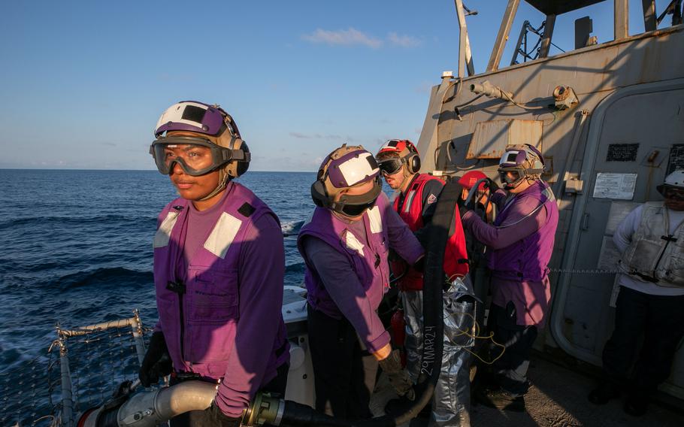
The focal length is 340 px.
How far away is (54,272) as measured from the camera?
43.1 feet

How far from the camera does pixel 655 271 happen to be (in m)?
2.73

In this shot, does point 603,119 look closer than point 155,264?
No

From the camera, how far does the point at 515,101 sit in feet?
14.1

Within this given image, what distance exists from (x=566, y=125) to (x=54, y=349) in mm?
10242

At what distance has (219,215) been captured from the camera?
1717 millimetres

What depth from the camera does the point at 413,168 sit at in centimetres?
320

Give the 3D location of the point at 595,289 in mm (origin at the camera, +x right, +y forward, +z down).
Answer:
(2569, 3455, 773)

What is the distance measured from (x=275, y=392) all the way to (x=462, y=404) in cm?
164

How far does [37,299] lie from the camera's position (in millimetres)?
10594

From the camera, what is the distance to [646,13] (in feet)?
15.4

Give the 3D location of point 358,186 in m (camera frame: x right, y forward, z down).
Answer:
(0.10, 2.00, -0.16)

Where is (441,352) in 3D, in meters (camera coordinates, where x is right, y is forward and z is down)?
(0.66, 2.26, 0.92)

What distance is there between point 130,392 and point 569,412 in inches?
137

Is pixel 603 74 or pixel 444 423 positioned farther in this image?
pixel 603 74

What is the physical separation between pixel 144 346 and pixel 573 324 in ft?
14.0

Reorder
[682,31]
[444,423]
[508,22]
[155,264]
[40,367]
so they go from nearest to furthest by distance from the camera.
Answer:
[155,264], [444,423], [682,31], [508,22], [40,367]

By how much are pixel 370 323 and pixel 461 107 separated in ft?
13.1

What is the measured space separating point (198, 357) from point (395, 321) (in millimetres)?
1696

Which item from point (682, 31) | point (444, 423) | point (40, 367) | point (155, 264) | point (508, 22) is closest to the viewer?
point (155, 264)

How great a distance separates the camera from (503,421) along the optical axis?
290 cm

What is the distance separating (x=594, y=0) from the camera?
17.9 feet

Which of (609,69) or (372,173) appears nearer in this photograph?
(372,173)
